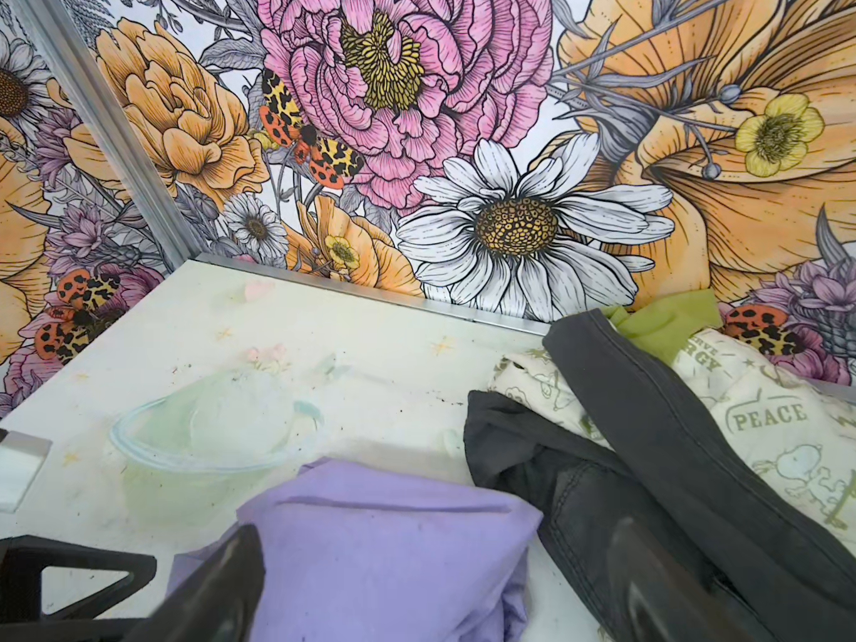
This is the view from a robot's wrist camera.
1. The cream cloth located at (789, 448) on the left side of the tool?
No
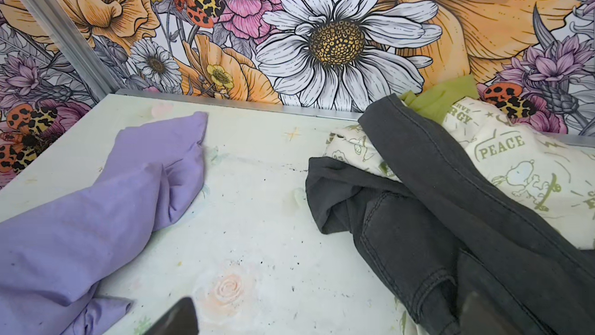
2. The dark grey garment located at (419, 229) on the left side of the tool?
No
